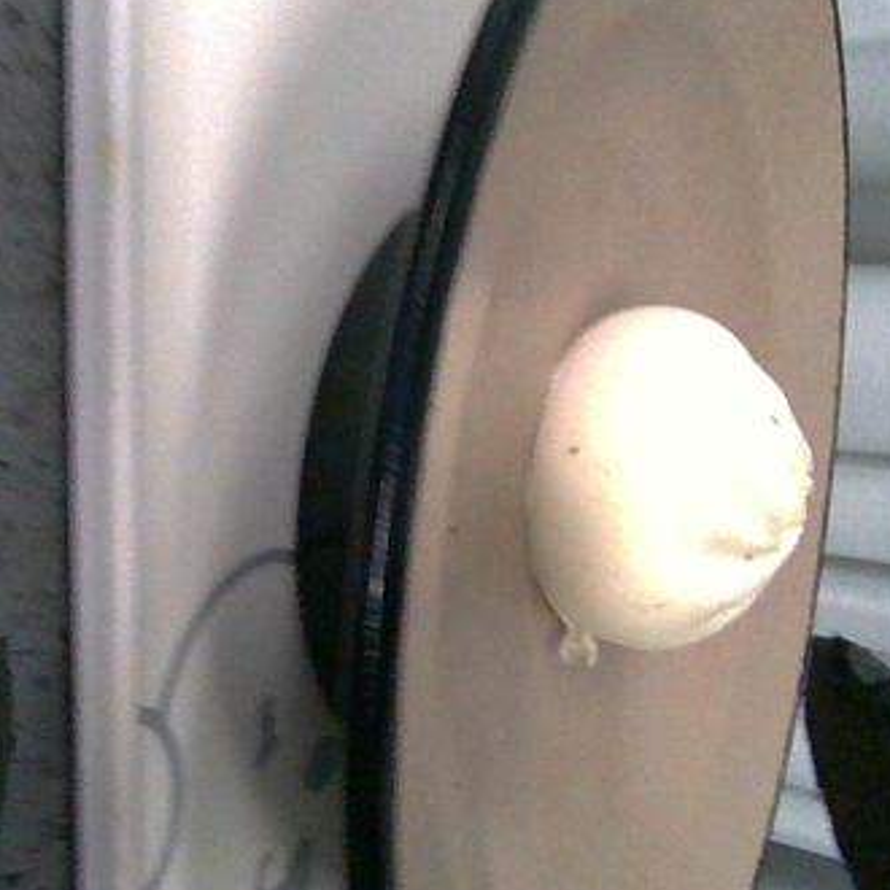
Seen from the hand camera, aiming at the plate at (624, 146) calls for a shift up.
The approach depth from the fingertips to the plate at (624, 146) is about 9.7cm.
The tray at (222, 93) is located 7.0cm from the end effector's fingertips.
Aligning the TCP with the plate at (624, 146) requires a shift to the right.
